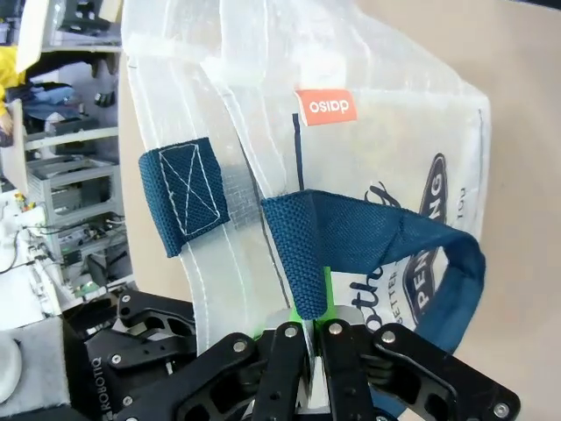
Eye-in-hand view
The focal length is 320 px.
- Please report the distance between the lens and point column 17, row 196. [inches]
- 71.1 in.
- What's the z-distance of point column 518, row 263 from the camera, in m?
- 0.289 m.
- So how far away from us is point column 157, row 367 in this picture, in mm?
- 146 mm.
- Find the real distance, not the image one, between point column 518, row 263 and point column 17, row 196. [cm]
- 272.8 cm.
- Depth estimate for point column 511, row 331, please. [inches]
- 12.0 in.
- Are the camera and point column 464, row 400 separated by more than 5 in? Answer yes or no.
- No.
